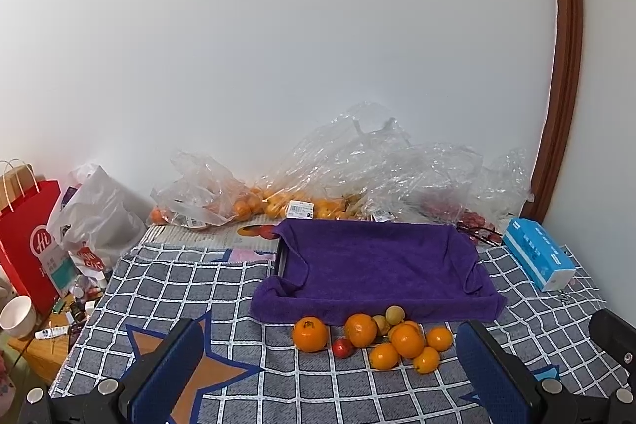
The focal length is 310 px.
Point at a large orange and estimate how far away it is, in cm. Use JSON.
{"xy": [359, 329], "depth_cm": 35.0}
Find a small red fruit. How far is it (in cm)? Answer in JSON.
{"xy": [342, 347], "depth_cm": 34.1}
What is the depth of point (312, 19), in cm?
48.7
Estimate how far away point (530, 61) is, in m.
0.539
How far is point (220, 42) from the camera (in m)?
0.492
